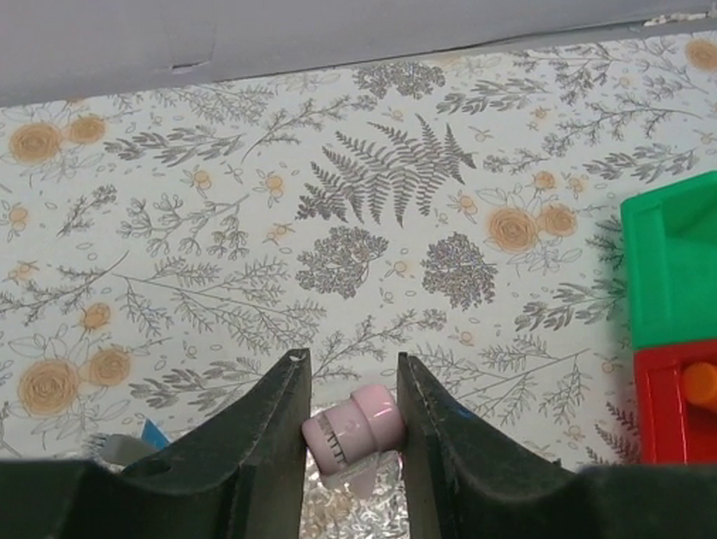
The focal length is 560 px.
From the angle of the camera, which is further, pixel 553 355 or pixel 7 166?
pixel 7 166

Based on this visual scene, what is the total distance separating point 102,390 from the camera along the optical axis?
372mm

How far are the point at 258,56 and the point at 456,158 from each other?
19.5cm

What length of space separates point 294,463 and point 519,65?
496 millimetres

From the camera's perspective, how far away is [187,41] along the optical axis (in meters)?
0.467

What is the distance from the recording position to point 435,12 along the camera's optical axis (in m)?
0.504

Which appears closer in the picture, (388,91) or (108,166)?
(108,166)

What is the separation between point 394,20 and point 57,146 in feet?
0.995

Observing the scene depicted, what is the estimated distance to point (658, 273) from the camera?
0.391m

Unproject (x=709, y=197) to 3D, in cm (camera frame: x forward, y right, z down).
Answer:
(39.9, 25.3, -5.1)

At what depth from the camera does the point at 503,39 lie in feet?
1.822

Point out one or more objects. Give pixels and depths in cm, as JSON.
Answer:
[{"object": "pink toothbrush", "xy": [352, 433], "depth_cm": 11.9}]

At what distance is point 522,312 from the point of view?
0.417m

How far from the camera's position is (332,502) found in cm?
35.2

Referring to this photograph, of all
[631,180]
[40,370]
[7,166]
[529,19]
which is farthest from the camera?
[529,19]

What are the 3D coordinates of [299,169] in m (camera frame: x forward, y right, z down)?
(0.455, -0.047, -0.080)

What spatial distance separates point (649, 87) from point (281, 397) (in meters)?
0.538

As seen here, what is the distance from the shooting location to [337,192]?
44.9 cm
